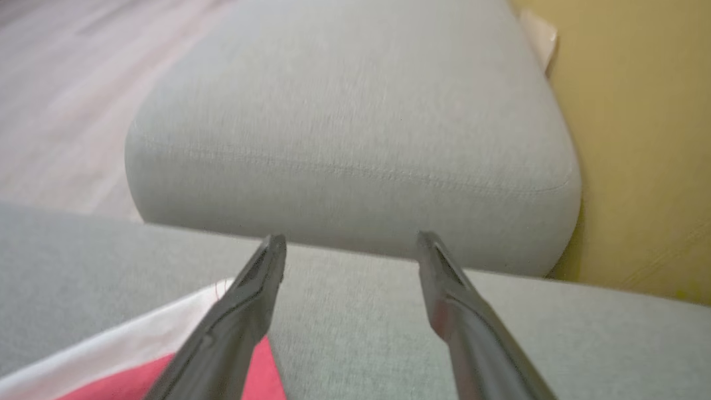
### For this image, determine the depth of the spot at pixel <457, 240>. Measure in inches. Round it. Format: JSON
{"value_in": 14}

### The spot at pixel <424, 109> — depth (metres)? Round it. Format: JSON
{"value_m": 0.39}

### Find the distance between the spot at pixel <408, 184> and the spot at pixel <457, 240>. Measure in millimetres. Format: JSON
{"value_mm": 86}

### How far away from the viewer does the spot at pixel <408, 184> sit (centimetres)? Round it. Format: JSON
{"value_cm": 35}

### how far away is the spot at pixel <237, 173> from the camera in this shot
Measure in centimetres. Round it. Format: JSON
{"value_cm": 36}

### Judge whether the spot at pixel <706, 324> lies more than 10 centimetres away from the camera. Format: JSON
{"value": true}

